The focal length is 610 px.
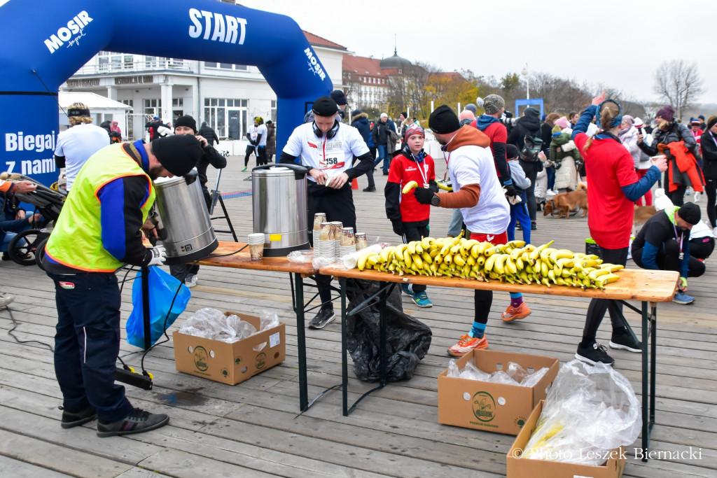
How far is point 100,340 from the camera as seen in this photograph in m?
3.09

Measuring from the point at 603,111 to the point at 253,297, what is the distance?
355 cm

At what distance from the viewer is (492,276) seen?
3051 mm

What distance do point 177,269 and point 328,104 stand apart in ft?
7.91

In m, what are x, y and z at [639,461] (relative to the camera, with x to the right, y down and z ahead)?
(1.35, 1.07, 2.94)

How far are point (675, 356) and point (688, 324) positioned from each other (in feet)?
2.89

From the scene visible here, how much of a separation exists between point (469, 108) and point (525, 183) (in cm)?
293

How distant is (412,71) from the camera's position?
60.3m

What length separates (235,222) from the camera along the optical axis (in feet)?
34.3

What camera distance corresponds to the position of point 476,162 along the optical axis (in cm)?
394

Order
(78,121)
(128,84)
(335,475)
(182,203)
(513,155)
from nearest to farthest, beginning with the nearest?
1. (335,475)
2. (182,203)
3. (78,121)
4. (513,155)
5. (128,84)

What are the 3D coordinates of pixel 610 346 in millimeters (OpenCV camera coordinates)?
(1825, 775, 4434)

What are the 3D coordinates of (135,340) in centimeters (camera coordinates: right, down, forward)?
(-166, 76, 457)

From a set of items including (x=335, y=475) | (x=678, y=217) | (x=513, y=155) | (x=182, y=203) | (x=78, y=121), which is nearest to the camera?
(x=335, y=475)

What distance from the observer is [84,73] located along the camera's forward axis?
4434 centimetres

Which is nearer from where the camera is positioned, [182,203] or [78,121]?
[182,203]

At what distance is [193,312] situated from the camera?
5.49 m

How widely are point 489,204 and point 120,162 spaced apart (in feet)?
7.82

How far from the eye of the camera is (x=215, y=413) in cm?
354

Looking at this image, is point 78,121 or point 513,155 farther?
point 513,155

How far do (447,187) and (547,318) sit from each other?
1.69 m

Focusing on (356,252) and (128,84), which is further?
(128,84)

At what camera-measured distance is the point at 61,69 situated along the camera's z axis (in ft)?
23.0
